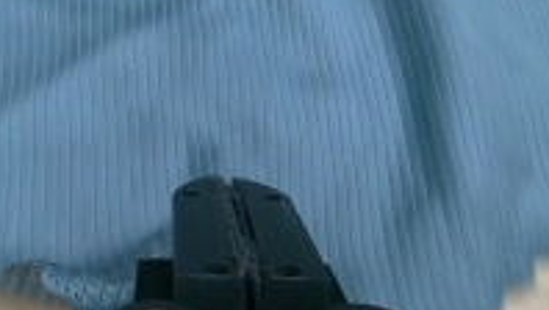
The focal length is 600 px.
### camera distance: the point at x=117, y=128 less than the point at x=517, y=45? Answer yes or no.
Yes.

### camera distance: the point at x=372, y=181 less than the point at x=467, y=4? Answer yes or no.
Yes.

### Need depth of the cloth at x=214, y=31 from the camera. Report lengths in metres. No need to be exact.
0.18 m.

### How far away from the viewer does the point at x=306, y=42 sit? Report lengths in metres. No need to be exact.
0.18 m.

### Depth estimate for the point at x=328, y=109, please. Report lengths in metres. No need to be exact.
0.17 m.

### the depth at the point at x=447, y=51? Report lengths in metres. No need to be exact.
0.19 m.

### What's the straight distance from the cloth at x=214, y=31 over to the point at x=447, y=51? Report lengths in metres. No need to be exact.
0.07 m.

